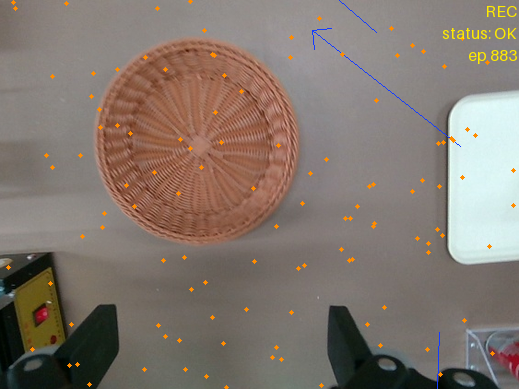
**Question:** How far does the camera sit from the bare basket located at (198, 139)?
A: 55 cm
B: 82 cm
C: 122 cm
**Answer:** A

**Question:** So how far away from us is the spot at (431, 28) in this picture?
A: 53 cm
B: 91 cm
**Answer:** A

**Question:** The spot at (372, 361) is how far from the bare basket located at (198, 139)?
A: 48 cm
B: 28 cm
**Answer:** A

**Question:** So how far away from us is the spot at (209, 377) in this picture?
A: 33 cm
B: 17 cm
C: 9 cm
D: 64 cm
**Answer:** D

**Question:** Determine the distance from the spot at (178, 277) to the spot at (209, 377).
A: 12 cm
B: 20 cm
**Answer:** B

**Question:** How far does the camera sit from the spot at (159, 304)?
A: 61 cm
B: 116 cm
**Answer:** A

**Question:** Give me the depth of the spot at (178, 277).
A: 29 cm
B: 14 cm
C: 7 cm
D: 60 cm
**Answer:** D

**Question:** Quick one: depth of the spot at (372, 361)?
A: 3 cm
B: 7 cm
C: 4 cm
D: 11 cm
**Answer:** D

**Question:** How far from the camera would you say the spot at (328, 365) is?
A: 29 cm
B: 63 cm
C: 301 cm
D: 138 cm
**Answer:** B

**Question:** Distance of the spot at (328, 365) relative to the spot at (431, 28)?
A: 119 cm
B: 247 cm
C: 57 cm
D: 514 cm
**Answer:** C

